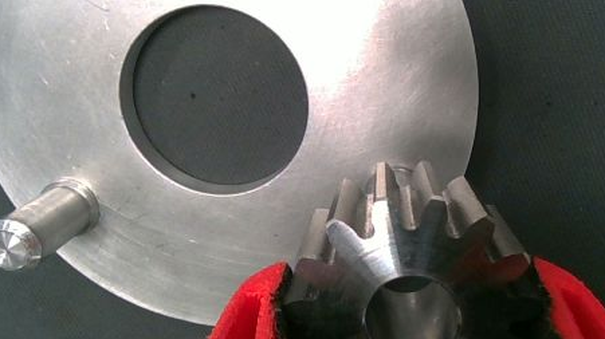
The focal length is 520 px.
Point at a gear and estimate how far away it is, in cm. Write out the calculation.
Location: (412, 294)
Endpoints: (297, 259), (526, 336)
Size in pixels = √((526 - 297)² + (336 - 259)²) = 242 px
Physical size ≈ 3.9 cm
Distance = focal length · physical size / size in pixels = 520 · 3.9 / 242 = 8.4 cm
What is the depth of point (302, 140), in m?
0.139
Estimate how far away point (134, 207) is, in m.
0.141
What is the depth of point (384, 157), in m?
0.133
